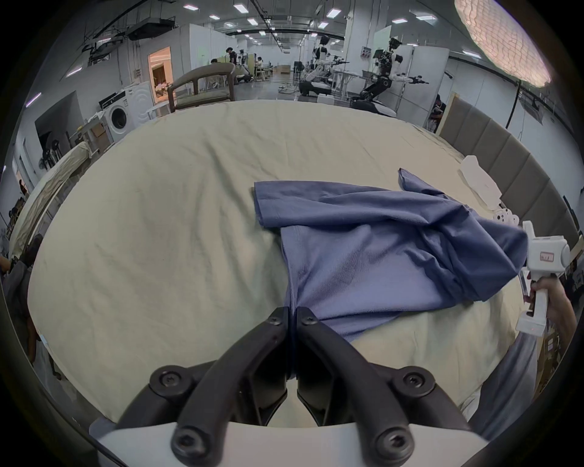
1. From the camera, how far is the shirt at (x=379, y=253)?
The depth is 18.9 cm.
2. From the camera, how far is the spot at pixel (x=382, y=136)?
The depth is 49.2 cm.
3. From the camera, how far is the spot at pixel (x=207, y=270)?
The depth is 17.8 cm.
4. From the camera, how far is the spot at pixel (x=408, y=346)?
The depth is 13.6 cm.
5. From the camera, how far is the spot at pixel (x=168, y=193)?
The depth is 24.8 cm.
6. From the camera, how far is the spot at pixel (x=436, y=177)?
The depth is 37.7 cm.
